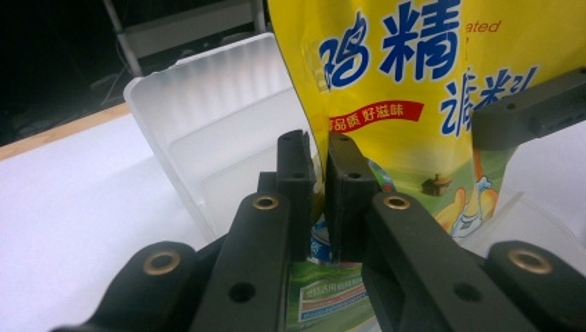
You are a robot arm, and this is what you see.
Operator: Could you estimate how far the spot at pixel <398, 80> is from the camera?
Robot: Looks like 9.1 centimetres.
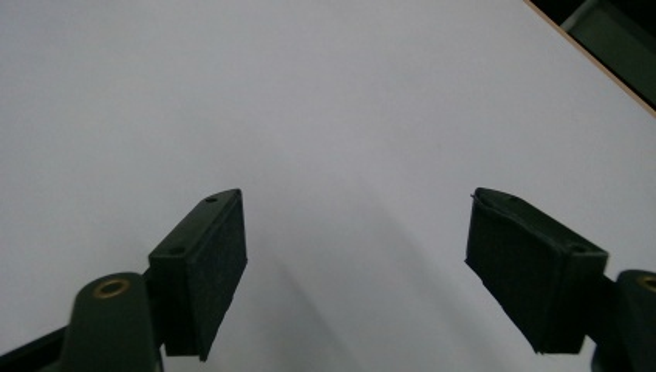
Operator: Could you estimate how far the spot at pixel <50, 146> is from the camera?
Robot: Looks like 14.2 centimetres.
